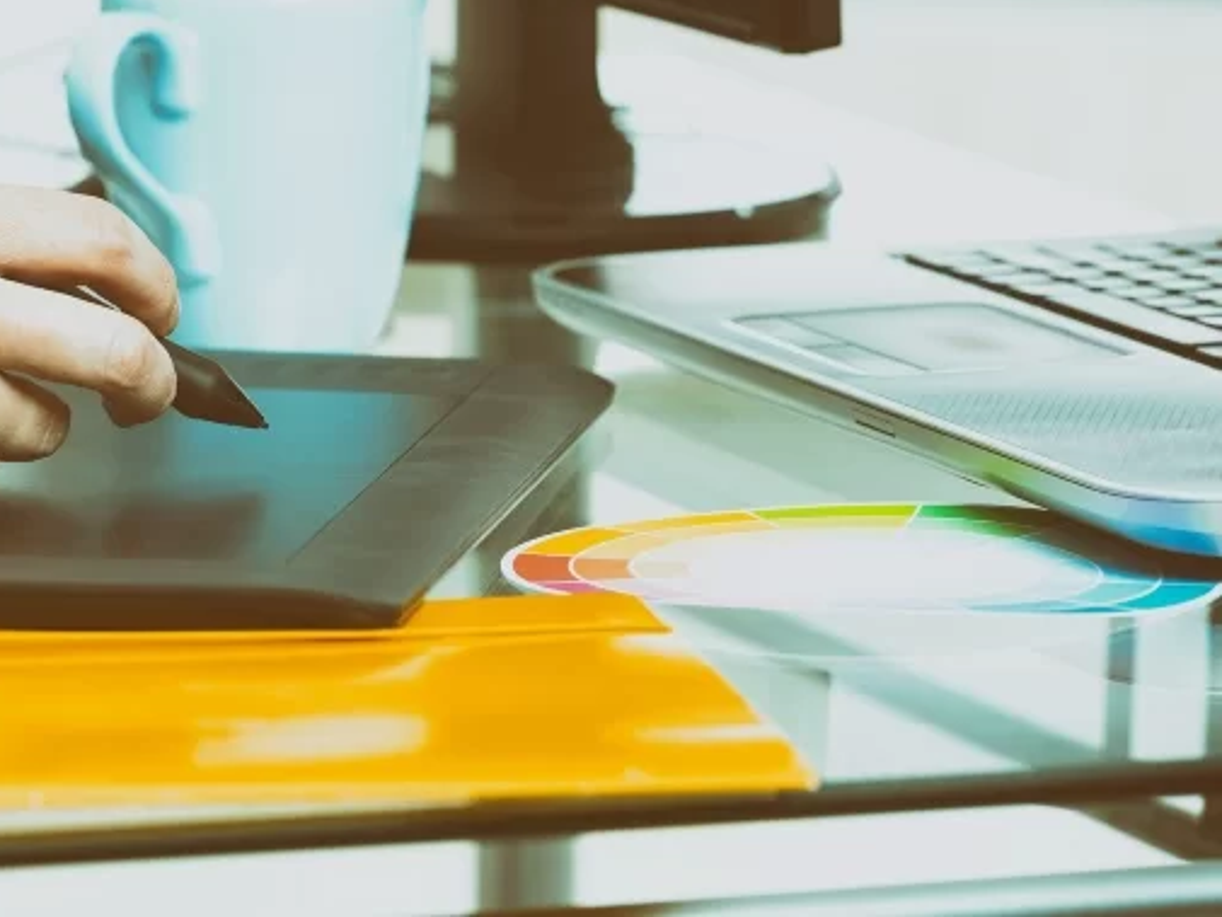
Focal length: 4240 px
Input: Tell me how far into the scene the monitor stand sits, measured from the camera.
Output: The depth is 1.50 m.
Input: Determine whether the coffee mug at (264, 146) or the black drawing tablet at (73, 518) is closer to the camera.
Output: Closer: the black drawing tablet
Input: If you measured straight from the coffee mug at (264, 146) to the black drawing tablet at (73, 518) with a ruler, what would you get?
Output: About 0.22 m, straight-line.
